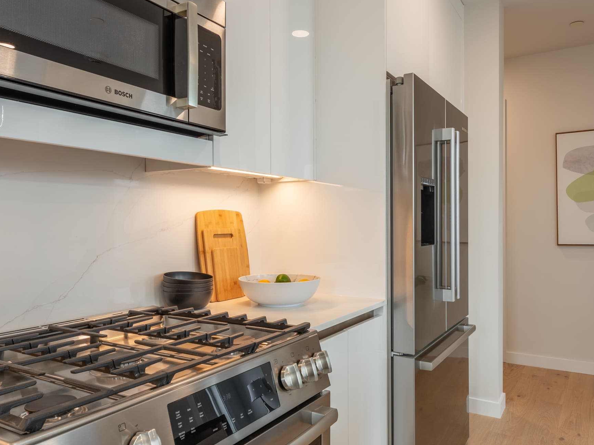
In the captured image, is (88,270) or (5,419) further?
(88,270)

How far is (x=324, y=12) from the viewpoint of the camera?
2.13m

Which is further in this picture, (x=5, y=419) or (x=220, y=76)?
(x=220, y=76)

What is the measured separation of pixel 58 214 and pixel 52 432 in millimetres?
856

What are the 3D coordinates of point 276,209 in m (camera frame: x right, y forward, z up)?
(-0.08, 2.22, 0.05)

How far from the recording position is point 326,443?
1381 millimetres

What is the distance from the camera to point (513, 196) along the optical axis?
429cm

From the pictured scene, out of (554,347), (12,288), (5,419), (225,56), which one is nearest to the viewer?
(5,419)

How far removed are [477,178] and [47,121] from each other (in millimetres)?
2652

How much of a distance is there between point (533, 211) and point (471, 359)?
5.19ft

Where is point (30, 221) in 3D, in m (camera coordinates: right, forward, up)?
(-0.69, 1.39, 0.00)

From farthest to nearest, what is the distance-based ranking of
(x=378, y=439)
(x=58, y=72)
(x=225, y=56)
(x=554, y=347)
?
(x=554, y=347)
(x=378, y=439)
(x=225, y=56)
(x=58, y=72)

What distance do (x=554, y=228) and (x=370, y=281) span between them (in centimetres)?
277

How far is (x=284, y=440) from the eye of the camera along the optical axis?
1.18 meters

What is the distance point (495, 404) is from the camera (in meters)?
3.15

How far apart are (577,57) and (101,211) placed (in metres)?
3.88

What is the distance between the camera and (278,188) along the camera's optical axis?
2212mm

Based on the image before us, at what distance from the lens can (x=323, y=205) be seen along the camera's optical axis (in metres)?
2.11

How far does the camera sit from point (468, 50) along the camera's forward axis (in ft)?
10.7

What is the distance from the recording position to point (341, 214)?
207 centimetres

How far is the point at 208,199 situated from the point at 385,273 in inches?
28.2

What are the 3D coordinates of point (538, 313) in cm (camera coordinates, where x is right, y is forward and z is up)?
(195, 418, -73)

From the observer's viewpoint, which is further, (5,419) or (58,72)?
(58,72)
